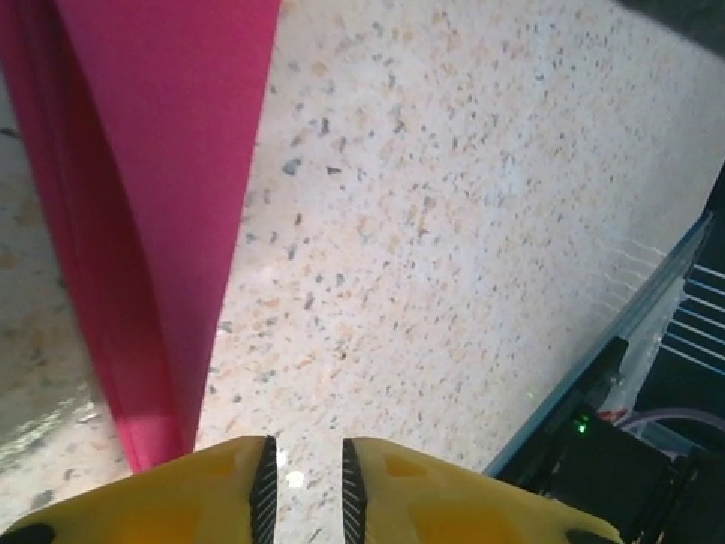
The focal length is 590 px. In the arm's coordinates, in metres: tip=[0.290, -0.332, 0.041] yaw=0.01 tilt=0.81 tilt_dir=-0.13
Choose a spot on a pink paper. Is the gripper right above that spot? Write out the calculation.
Pink paper: at (129, 2)
Going straight down, the gripper lands at: (202, 376)
Offset right in the image ≈ -0.002 m
Offset up in the image ≈ 0.067 m
Image right, in the arm's axes = (cos(yaw), sin(yaw)) = (cos(0.01), sin(0.01)) = (1.000, 0.010)
Image up, in the arm's axes = (-sin(yaw), cos(yaw)) = (-0.010, 1.000)
Move = offset right × image right + offset up × image up = -0.002 × (1.000, 0.010) + 0.067 × (-0.010, 1.000) = (-0.003, 0.067) m
New position = tip + move = (0.290, -0.332) + (-0.003, 0.067) = (0.287, -0.265) m
Length of the move = √((-0.003)² + 0.067²) = 0.067 m
Lined up (within 0.02 m)? 0.067 ≥ 0.02, so no
